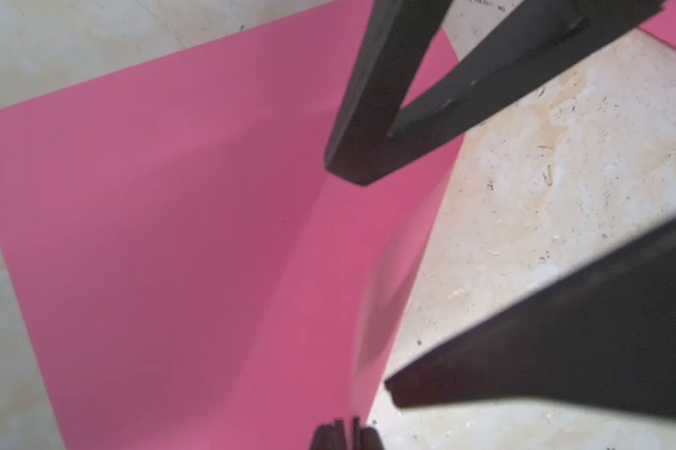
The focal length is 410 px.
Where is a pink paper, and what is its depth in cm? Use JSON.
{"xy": [174, 227], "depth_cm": 15.8}
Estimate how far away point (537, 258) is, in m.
0.171
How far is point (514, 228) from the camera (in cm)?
17.1
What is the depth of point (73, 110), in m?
0.156
